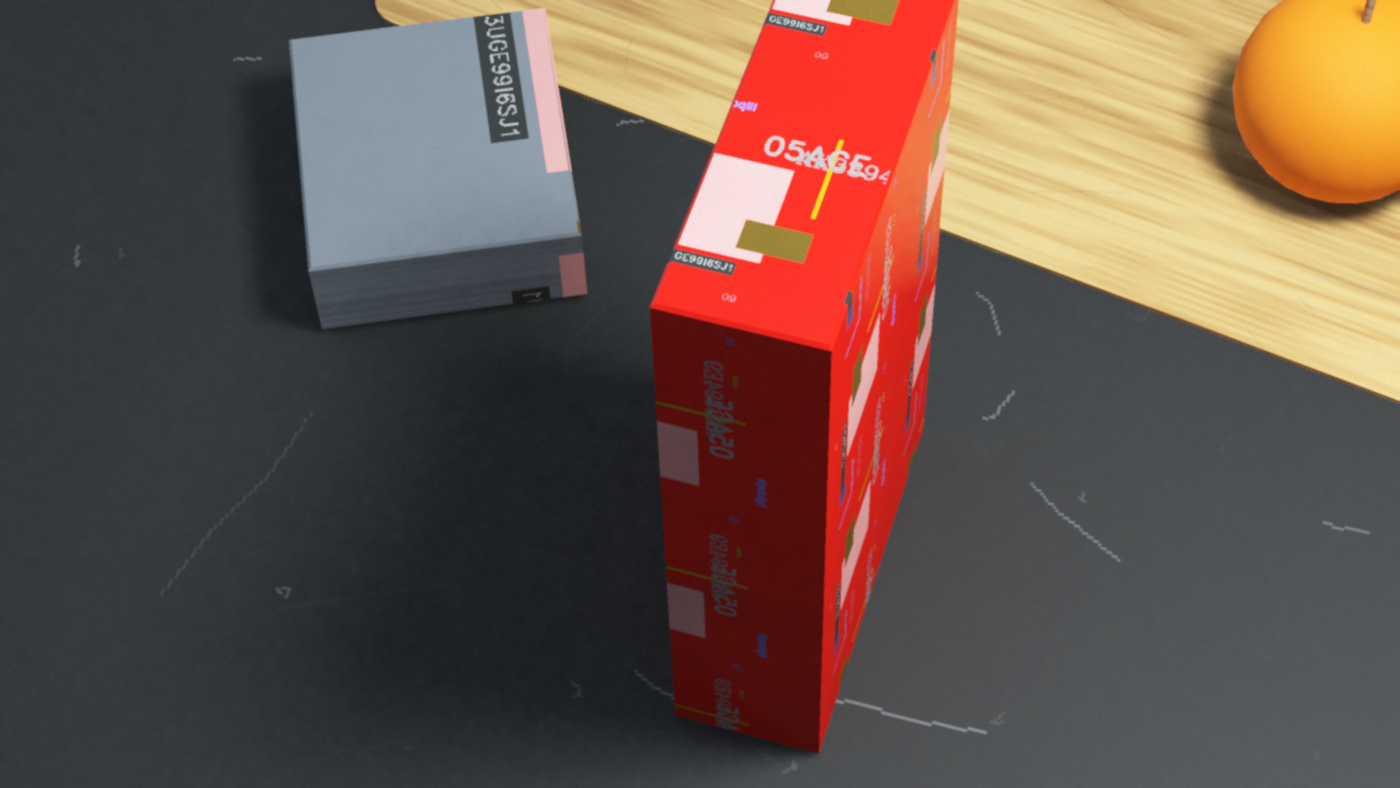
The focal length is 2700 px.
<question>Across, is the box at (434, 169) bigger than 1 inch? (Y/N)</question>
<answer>Y</answer>
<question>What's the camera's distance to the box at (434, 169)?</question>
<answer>28.2 inches</answer>
